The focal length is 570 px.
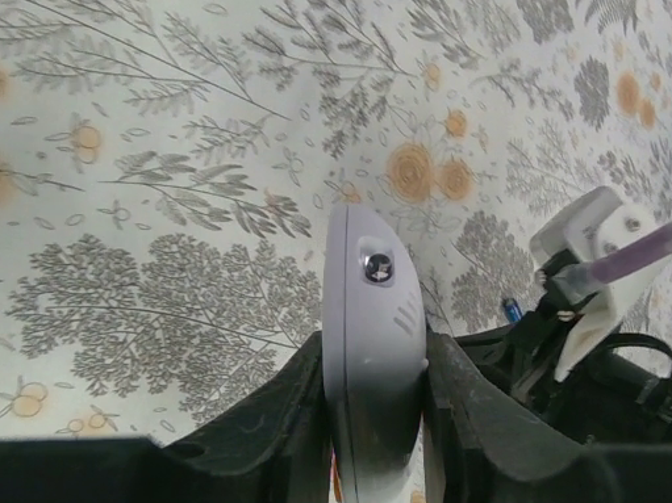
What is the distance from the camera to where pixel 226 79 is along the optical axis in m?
0.302

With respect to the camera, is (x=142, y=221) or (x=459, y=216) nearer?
(x=142, y=221)

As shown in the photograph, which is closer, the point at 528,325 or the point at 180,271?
the point at 528,325

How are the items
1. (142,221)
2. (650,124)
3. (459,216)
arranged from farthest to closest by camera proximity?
1. (650,124)
2. (459,216)
3. (142,221)

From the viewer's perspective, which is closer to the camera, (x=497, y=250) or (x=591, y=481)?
(x=591, y=481)

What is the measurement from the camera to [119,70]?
0.898ft

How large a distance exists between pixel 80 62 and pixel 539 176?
332mm

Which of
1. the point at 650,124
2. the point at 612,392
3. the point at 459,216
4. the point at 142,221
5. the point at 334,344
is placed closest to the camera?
the point at 334,344

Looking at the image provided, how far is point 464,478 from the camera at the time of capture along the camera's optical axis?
7.1cm

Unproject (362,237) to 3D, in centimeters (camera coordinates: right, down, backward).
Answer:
(0.5, -0.3, -11.2)

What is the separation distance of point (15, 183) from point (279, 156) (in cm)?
12.5

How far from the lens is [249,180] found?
1.015ft

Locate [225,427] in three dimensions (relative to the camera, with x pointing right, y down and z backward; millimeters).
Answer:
(-16, 26, -86)

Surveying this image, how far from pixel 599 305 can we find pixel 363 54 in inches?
8.35

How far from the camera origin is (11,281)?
25.2 cm

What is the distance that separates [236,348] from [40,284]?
9.8 centimetres

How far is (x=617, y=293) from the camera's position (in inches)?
8.24

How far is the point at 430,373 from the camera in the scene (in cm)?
11.4

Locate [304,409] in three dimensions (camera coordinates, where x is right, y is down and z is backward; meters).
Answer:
(-0.005, 0.026, -0.094)

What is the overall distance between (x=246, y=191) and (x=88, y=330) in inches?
4.04

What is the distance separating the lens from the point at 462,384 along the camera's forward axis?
10.3 centimetres

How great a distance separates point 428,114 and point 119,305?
226mm

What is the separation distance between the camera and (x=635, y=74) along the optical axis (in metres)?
0.525
